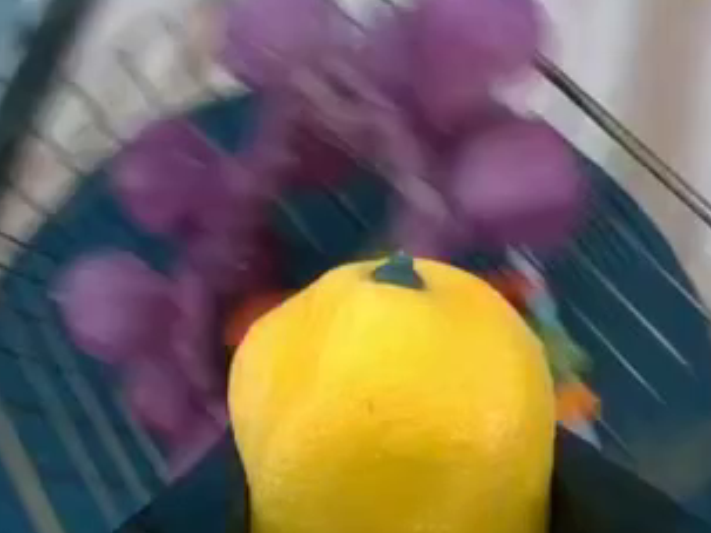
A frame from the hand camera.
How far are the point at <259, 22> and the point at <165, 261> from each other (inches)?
approx. 6.0 inches
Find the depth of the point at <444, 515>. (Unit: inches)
approx. 3.1 inches
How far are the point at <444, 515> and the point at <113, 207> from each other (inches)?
approx. 14.3 inches
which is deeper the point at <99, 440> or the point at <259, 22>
the point at <99, 440>
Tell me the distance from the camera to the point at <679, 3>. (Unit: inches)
approx. 16.5 inches
